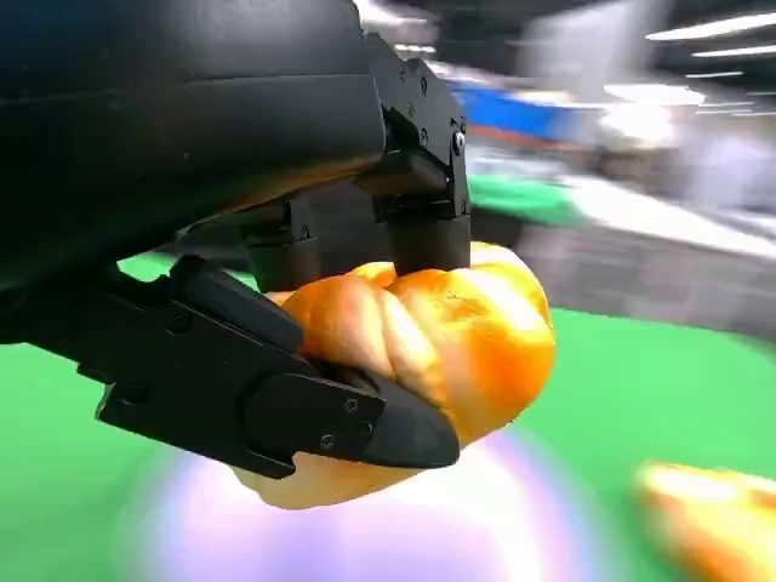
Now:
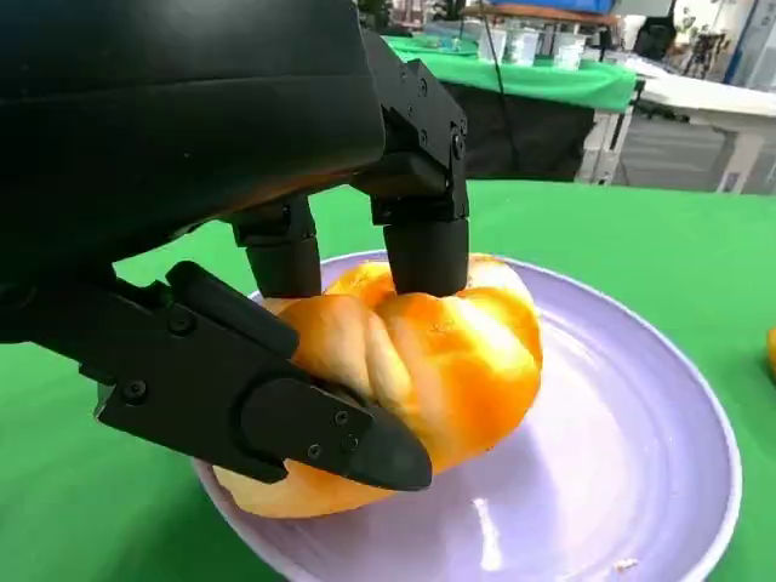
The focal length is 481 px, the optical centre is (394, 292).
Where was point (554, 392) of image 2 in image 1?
[449, 528]
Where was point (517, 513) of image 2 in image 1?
out of view
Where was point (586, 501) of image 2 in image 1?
out of view
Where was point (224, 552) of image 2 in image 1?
out of view
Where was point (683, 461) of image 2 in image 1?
out of view
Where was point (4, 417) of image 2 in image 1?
out of view
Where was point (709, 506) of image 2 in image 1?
out of view
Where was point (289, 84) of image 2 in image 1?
on the gripper
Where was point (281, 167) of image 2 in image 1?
on the gripper
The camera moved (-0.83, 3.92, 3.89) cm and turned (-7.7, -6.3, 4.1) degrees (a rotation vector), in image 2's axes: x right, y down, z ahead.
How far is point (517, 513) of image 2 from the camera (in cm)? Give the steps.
Match in image 1: out of view, so can't triangulate
Depth by eye ≈ 15.5 cm
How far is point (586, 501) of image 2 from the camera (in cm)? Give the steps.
Match in image 1: out of view, so can't triangulate
Depth by eye ≈ 16.0 cm
